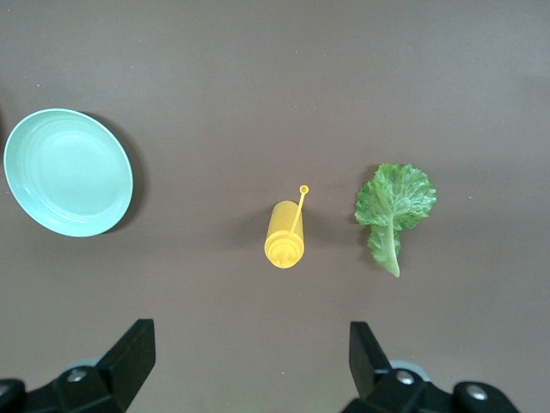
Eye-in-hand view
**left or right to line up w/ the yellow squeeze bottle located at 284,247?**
Should be right.

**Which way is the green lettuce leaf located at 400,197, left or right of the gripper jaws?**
Pretty sure it's right.

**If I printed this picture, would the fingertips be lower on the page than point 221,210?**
Yes.

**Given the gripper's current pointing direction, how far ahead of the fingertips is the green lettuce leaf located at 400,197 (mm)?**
Approx. 343 millimeters.

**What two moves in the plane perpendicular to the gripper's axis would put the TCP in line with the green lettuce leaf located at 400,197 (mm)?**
Move 200 millimeters right and 36 millimeters up.

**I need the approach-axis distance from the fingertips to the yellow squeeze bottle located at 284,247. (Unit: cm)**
Something like 22.5 centimeters.

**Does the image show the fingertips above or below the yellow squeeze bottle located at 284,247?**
In the image, the fingertips are below the yellow squeeze bottle located at 284,247.

